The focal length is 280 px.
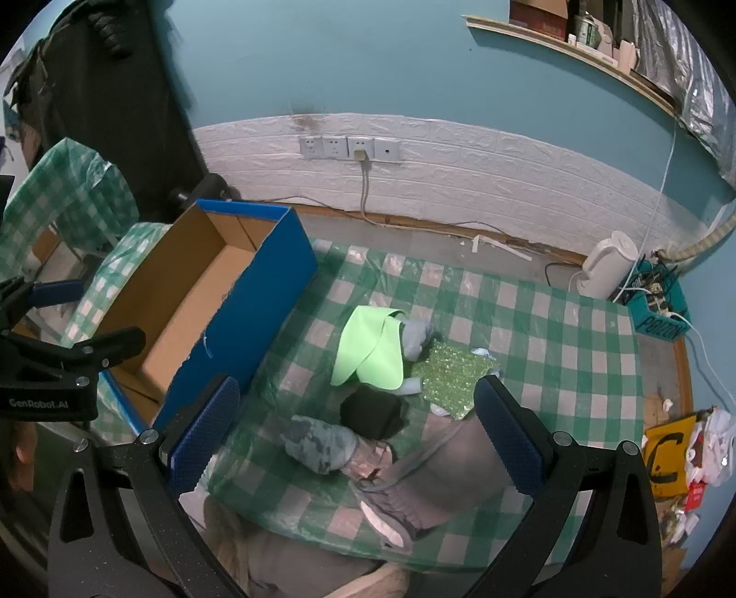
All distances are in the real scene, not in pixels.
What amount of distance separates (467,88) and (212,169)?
1.02m

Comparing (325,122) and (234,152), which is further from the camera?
(234,152)

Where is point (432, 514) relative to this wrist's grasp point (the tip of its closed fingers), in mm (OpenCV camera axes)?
(65, 151, 57)

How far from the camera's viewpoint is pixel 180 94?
715 millimetres

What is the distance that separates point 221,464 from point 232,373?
0.379 feet

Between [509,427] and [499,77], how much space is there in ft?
2.55

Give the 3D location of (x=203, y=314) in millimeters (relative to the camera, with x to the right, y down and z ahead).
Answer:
(-243, 26, 405)

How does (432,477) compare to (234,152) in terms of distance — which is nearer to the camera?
(432,477)

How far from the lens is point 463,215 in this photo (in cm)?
88.4

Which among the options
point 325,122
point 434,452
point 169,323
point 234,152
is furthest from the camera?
point 234,152

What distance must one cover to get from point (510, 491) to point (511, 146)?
0.80 meters

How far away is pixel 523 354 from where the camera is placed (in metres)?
0.33

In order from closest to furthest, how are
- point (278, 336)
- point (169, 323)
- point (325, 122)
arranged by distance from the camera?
point (278, 336), point (169, 323), point (325, 122)

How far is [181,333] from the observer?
389 mm

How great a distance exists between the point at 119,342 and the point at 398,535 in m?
0.24

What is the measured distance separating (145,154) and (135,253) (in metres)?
0.49

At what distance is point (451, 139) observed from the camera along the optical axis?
0.68 meters

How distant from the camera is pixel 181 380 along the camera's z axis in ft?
0.72

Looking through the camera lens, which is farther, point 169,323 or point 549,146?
point 549,146

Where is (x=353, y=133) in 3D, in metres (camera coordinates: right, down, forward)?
(-0.008, -0.500, 0.760)

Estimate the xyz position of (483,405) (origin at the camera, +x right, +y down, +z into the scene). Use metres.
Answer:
(0.049, 0.042, 0.097)

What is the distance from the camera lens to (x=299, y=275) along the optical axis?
1.204 ft

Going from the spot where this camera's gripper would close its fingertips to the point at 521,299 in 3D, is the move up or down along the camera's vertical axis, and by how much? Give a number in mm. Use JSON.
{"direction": "up", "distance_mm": 34}

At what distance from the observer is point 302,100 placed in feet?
2.30

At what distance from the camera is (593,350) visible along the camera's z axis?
0.31m

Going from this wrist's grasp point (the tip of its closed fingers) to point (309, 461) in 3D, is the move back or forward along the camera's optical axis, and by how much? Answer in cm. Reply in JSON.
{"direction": "forward", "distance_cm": 11.9}

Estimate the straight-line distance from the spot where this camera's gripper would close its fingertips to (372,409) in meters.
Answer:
0.17
